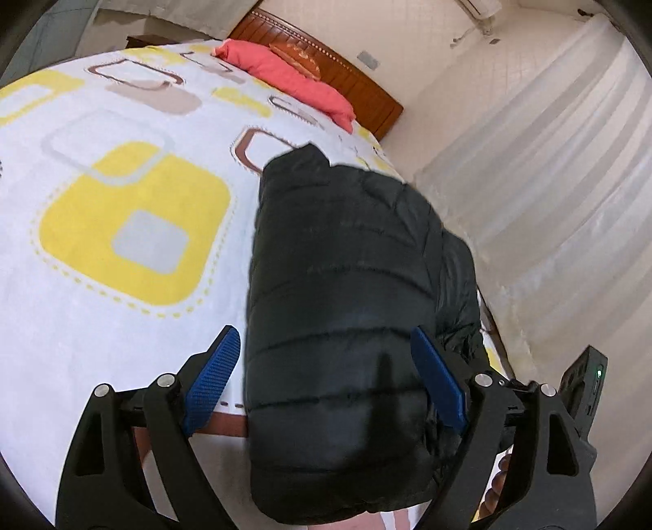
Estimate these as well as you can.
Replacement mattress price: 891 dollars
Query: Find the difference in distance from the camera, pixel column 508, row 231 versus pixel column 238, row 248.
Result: 470 millimetres
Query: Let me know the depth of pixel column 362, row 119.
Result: 1611 millimetres
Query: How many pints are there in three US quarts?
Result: There are six pints in three US quarts.
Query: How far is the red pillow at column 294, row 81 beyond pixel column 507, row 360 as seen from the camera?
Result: 448 millimetres
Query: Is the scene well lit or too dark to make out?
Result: The scene is well lit and easy to make out.
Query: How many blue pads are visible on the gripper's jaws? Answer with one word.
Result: Two
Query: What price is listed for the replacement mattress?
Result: 891 dollars
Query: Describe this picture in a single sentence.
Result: A gripper with two black jaws reaches toward a folded dark puffy item lying on a bed with a patterned white and yellow sheet, with pillows by a wooden headboard and pale curtains to the right.
